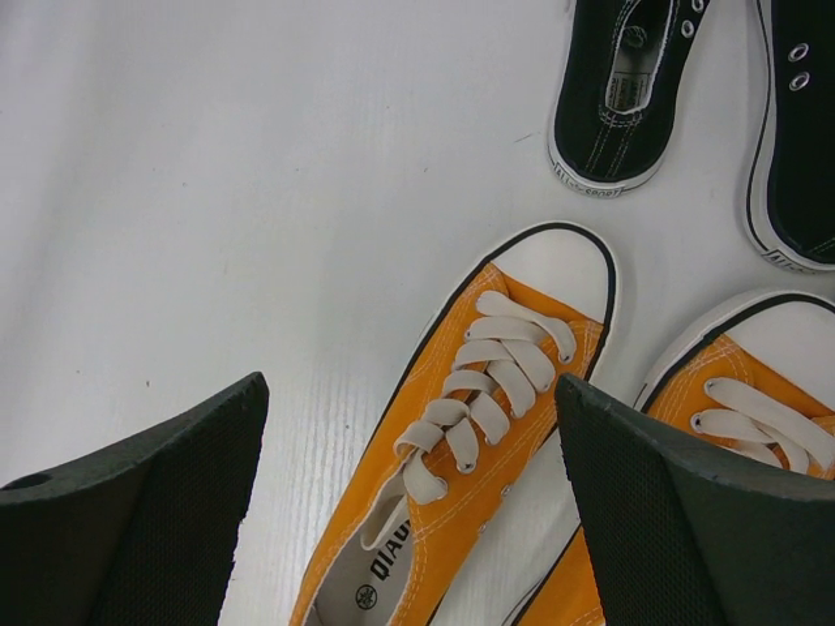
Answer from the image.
Operator: If a tool sits on the right side of the black canvas sneaker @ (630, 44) in the camera's view and pushes it sideways, will the black canvas sneaker move away from the gripper?
Robot: no
Operator: Seen from in front of a backlit sign showing this photo, does the black canvas sneaker appear to the left or right of the orange shoe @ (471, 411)?
Robot: right
